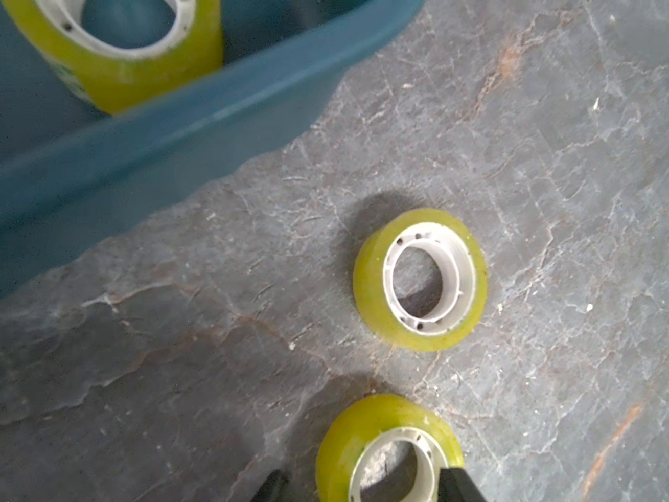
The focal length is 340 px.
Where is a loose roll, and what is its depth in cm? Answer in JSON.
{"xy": [347, 451], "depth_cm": 10.7}
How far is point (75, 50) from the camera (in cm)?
8.2
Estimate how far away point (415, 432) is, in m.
0.114
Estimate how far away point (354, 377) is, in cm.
12.3
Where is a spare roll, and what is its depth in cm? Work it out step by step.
Location: (367, 287)
Edges: (383, 226), (460, 341)
Size in the image = √((460 - 383)² + (341 - 226)²) = 138 px
Physical size ≈ 4.5 cm
Depth = focal length × physical size / size in the image = 340 × 4.5 / 138 = 11.1 cm
